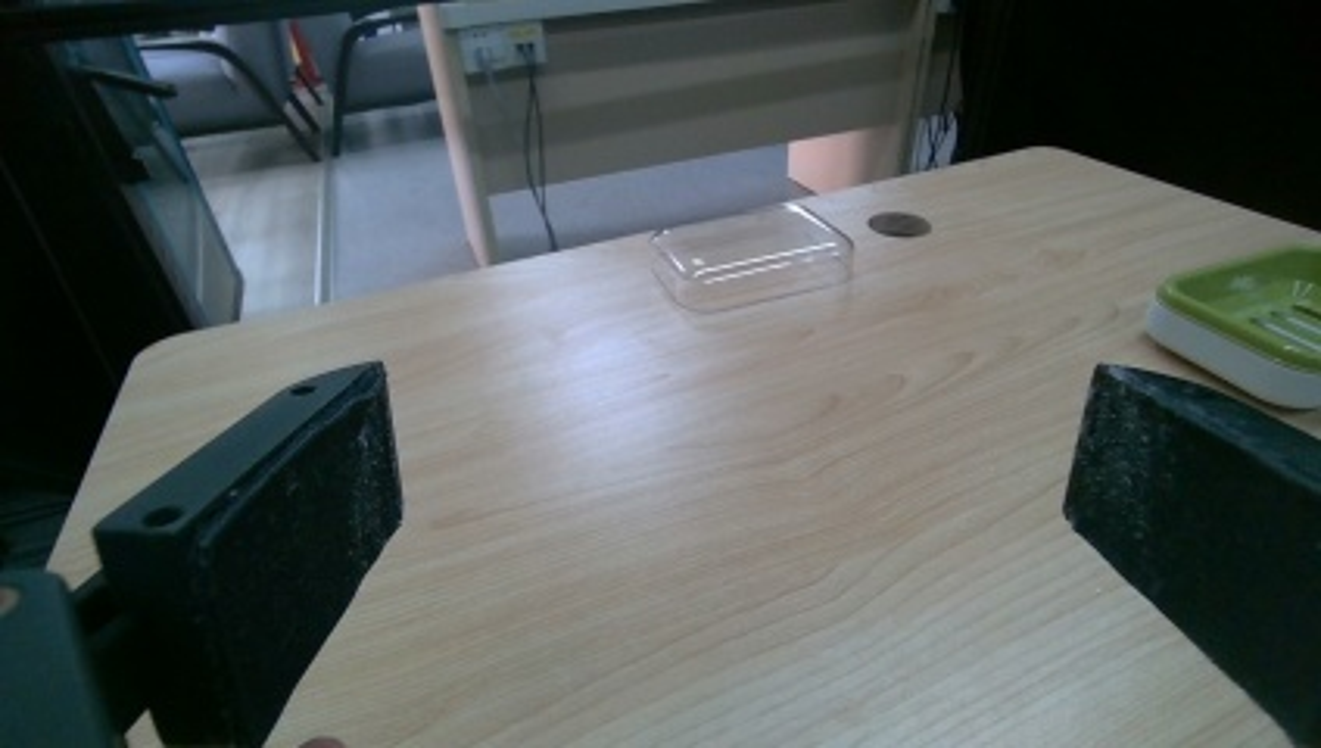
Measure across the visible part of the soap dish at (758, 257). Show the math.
Actual size ≈ 13.5 cm
Opposite edges: (658, 277), (844, 237)
Size in the image = √((844 − 658)² + (277 − 237)²) = 190 px
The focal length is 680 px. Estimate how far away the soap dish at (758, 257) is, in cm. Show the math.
Distance from the camera = focal length × actual size ÷ size in the image = 680 × 13.5 ÷ 190 = 48.3 cm
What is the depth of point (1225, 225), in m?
0.493
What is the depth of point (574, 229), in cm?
182.5
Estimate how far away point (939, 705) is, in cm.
22.7
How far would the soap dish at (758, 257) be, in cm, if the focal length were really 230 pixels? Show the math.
Distance from the camera = focal length × actual size ÷ size in the image = 230 × 13.5 ÷ 190 = 16.3 cm
